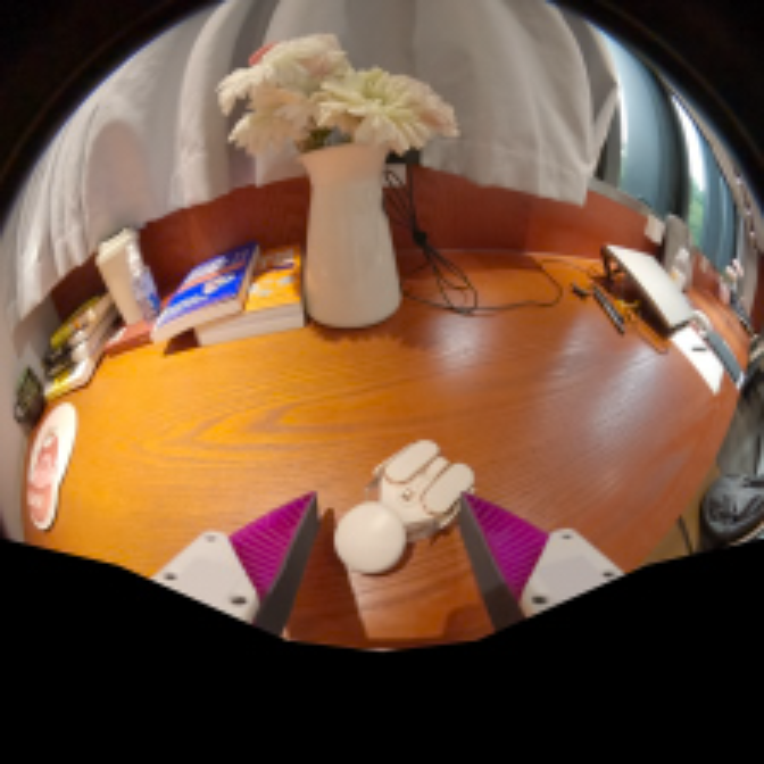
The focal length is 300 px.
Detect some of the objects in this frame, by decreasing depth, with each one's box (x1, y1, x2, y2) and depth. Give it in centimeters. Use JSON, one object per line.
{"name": "yellow book", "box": [194, 246, 304, 344], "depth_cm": 34.5}
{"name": "blue book", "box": [150, 242, 259, 341], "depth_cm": 34.4}
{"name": "white vase", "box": [300, 143, 402, 327], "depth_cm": 32.0}
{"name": "white round ball", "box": [334, 501, 406, 573], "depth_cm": 15.9}

